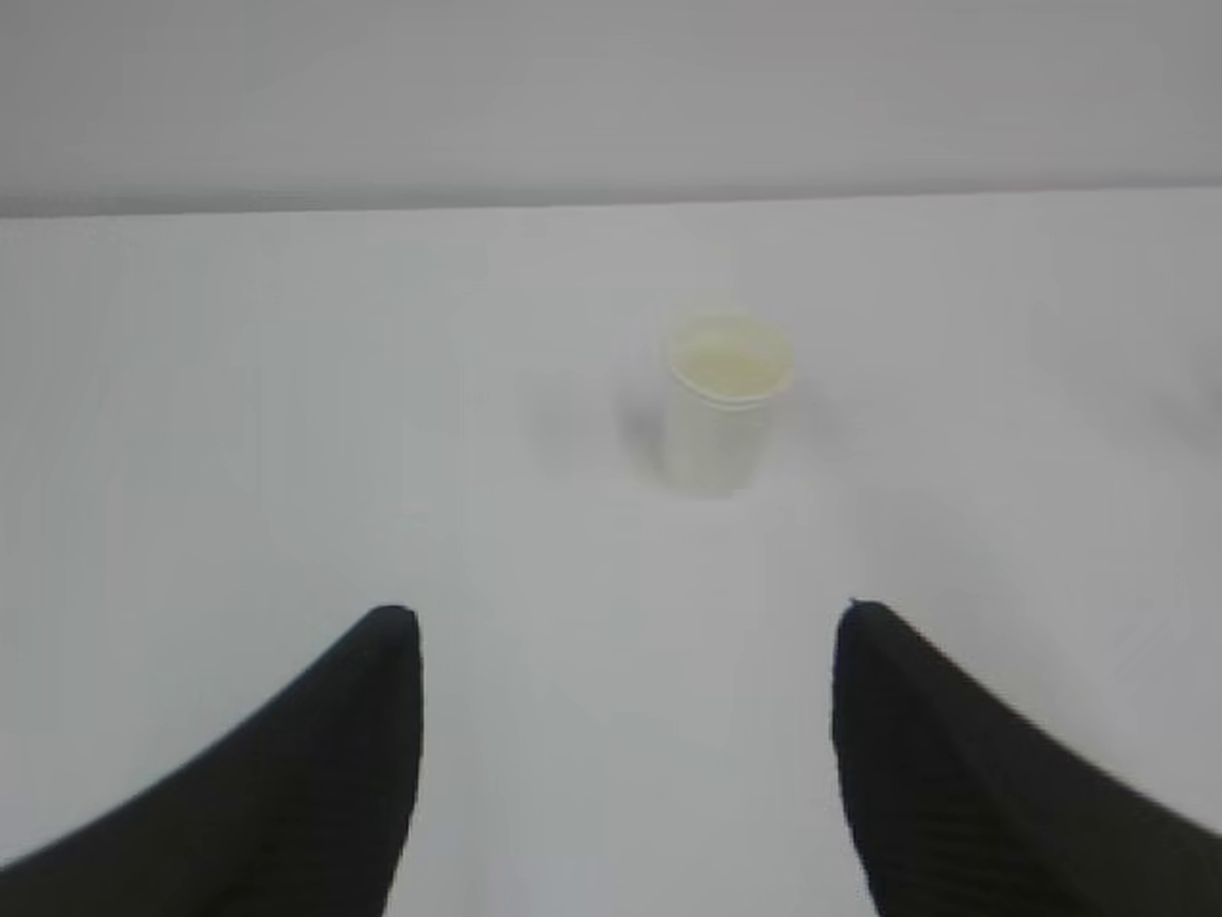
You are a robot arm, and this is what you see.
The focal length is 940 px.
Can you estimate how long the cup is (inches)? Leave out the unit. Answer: 3.9
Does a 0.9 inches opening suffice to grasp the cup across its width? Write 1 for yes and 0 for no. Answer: 0
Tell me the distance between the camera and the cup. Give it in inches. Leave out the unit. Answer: 19.9
